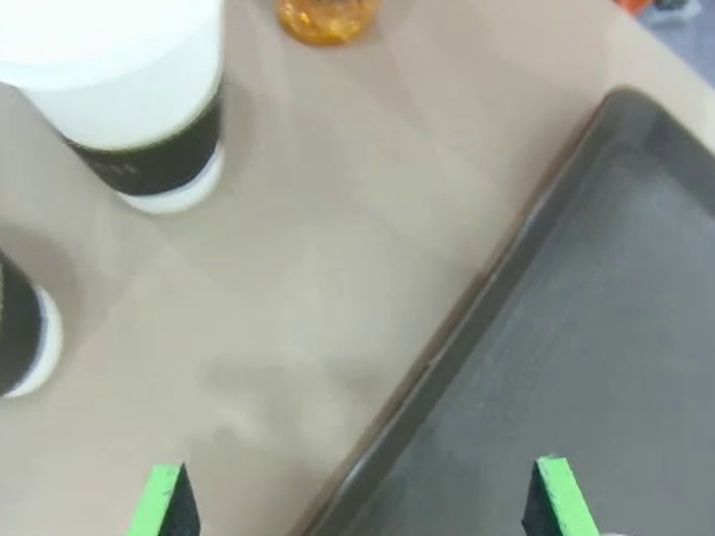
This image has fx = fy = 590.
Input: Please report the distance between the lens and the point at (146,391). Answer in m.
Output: Roughly 0.267 m.
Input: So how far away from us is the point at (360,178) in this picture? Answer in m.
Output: 0.304 m or so.
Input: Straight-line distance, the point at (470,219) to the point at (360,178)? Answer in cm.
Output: About 6.1 cm, straight-line.
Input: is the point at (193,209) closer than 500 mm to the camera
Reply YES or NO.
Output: YES
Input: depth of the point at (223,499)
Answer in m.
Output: Estimated at 0.260 m.
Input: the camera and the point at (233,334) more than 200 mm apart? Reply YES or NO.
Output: YES
